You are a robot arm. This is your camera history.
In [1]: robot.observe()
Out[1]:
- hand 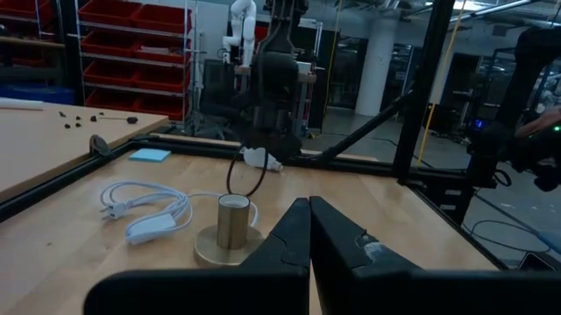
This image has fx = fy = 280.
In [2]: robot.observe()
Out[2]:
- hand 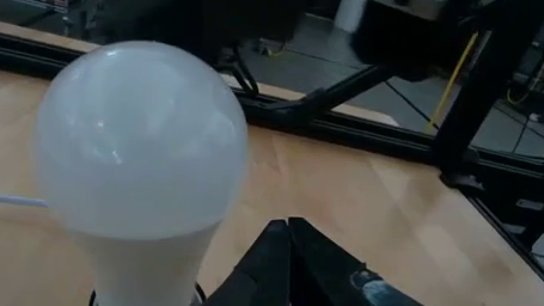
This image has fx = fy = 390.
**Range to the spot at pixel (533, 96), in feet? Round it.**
approx. 13 feet

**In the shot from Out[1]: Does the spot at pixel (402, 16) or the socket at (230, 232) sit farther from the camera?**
the spot at pixel (402, 16)

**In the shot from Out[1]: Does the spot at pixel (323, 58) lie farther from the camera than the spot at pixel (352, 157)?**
yes

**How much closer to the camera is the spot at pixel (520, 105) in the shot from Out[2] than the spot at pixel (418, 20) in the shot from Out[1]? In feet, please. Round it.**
3 feet

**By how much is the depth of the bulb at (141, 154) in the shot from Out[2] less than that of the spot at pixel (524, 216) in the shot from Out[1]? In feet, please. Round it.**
8 feet

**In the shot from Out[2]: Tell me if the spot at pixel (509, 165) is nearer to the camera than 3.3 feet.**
yes

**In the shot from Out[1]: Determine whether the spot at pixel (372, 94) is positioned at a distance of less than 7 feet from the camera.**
no

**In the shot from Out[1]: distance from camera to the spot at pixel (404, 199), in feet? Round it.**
approx. 2 feet

